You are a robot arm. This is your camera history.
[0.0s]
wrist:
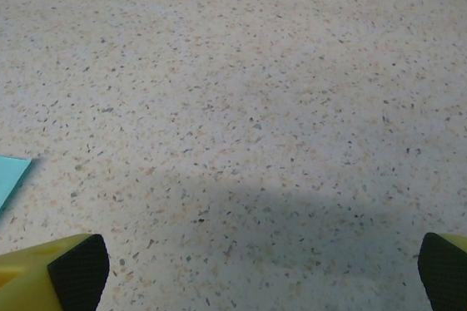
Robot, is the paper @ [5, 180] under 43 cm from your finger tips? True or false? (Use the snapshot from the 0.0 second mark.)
True.
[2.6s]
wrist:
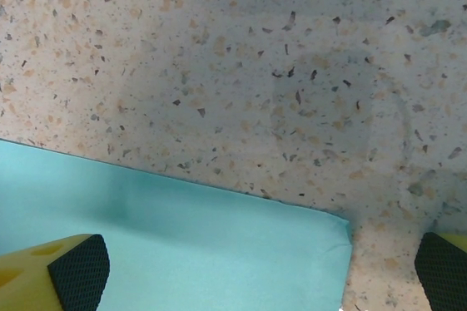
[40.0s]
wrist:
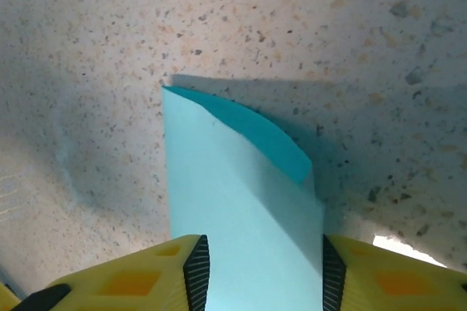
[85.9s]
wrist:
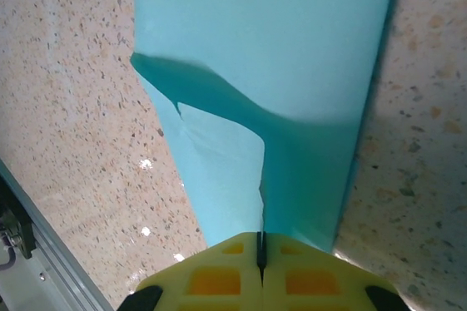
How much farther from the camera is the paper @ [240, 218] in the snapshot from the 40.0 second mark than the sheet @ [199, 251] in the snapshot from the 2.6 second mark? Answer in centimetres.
2.9 cm.
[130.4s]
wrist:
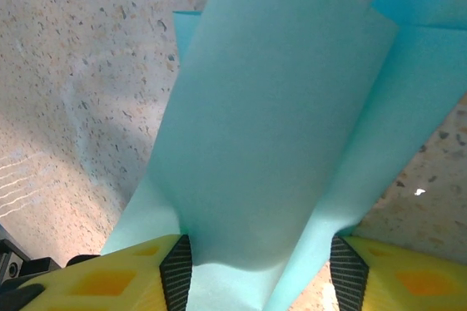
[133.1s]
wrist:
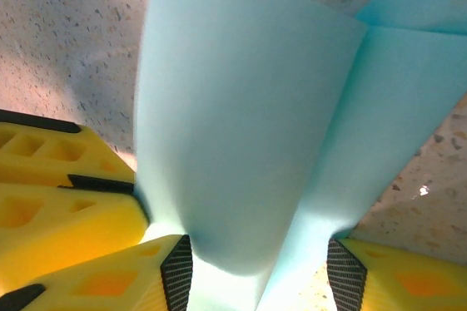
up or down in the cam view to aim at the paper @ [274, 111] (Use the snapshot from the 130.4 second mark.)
Up.
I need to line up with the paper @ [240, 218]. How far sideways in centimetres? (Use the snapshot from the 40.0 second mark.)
0.9 cm to the left.
